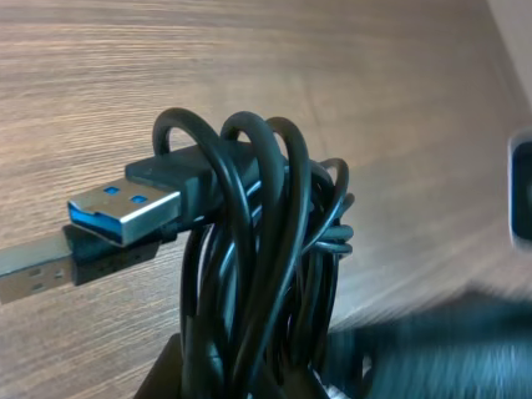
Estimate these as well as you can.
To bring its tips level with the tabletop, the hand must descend seventeen centimetres.
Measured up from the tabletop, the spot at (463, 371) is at nineteen centimetres.
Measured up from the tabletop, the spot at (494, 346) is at twenty centimetres.
